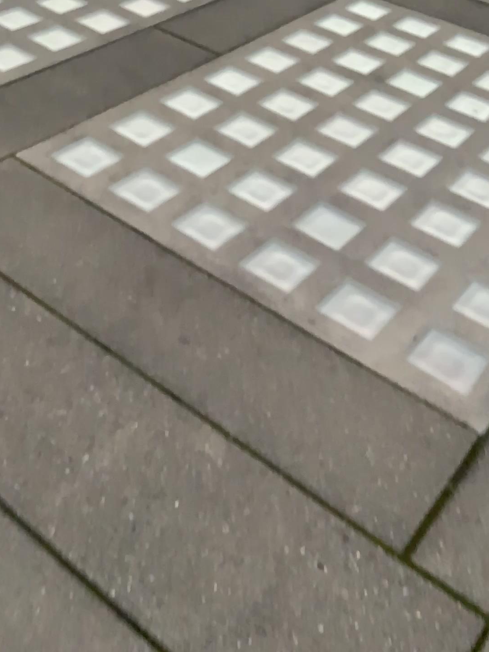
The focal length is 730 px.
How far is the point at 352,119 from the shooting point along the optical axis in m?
2.80

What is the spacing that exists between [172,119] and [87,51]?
0.64 m

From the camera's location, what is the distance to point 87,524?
4.94 feet

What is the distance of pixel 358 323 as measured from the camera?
1.99 metres

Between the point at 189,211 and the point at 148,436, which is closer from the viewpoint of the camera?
the point at 148,436

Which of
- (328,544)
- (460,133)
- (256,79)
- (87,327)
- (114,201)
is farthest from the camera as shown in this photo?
(256,79)

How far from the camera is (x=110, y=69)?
2.92 m

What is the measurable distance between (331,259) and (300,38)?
1.59 m

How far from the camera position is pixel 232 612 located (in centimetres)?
141

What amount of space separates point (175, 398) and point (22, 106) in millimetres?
1473

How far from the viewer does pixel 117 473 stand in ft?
5.24

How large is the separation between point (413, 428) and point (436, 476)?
13 centimetres

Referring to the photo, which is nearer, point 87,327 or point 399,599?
point 399,599

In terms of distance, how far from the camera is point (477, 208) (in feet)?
8.03

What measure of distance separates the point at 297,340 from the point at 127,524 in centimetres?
67

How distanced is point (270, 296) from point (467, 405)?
582mm

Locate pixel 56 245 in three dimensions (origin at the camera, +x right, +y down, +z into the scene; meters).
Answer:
(-0.55, -0.23, 2.10)

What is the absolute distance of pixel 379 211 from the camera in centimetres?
238

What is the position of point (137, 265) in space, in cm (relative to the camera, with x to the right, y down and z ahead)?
(-31, -17, 208)

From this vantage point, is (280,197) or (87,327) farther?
(280,197)

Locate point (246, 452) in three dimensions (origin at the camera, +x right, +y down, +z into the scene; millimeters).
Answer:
(5, 284, 1667)

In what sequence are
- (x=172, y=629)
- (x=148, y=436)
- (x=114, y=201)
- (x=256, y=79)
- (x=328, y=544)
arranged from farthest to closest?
(x=256, y=79) > (x=114, y=201) > (x=148, y=436) > (x=328, y=544) > (x=172, y=629)

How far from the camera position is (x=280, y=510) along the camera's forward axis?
5.16ft
